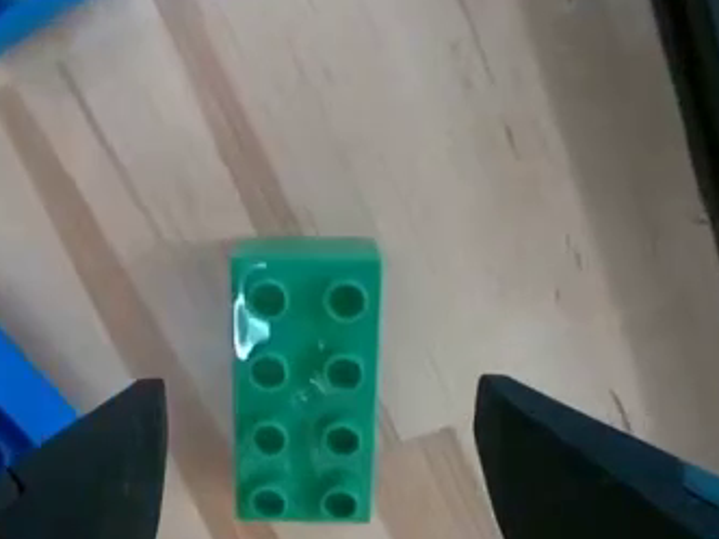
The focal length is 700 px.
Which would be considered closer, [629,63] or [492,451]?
[492,451]

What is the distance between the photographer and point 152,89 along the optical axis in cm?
15.0

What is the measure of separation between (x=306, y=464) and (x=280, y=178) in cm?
6.4

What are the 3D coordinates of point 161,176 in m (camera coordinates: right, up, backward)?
(-0.045, 0.021, -0.155)

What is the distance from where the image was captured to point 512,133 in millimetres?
159

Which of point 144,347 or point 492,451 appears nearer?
point 492,451

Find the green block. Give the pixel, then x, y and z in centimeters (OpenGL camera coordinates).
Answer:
(304,382), at (-1.2, -2.4, -14.9)

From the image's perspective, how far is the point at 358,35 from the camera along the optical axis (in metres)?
0.15

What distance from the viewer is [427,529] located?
0.611 feet

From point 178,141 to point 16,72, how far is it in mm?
39

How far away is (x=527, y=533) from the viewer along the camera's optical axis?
3.63 inches

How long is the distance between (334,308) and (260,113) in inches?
1.81

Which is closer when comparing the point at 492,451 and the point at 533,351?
the point at 492,451

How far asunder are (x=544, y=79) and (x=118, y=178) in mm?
95

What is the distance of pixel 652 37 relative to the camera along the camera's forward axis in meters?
0.16

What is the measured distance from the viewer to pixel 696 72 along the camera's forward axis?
0.16m

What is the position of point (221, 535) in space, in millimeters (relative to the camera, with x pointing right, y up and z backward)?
(-37, -71, -182)

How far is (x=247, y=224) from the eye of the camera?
0.16 metres
